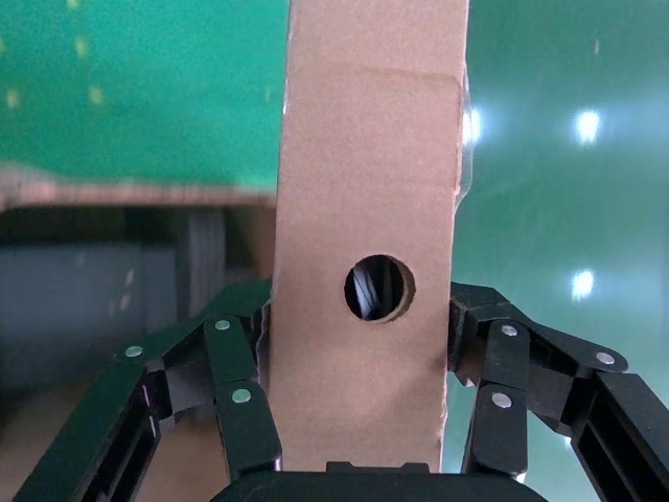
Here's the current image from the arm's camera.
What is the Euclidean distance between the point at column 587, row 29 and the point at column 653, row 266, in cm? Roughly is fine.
41
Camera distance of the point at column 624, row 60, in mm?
730
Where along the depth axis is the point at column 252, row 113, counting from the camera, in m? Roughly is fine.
0.57
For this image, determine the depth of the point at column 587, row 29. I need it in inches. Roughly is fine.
28
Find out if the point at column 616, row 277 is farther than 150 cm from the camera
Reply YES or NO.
NO
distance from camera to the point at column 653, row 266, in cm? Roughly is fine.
80
